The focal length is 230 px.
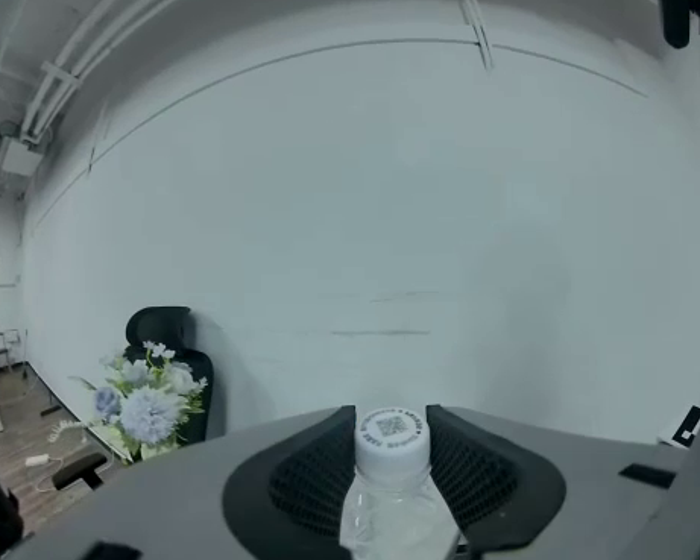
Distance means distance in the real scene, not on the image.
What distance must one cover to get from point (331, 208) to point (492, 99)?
2.230 ft

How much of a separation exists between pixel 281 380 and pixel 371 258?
50.4 cm

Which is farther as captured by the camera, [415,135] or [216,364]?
[216,364]

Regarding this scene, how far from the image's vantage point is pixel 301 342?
721mm

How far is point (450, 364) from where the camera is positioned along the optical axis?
60.9 cm

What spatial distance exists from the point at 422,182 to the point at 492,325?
480mm

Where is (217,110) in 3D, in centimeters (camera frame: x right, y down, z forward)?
(-59.7, -73.8, 84.1)

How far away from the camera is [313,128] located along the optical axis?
72.8 cm

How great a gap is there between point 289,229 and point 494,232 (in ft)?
2.079

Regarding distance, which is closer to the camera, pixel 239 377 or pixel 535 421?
pixel 535 421

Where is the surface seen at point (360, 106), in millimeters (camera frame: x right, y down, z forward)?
(17, -593, 692)

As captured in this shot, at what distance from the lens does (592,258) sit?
0.503m

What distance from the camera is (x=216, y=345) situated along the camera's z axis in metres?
0.808

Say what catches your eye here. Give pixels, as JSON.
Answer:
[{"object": "bottle", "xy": [398, 550]}, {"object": "white cap", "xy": [392, 431]}]

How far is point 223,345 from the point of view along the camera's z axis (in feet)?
2.620

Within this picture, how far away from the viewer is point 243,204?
0.782 metres

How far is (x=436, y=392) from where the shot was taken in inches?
24.25
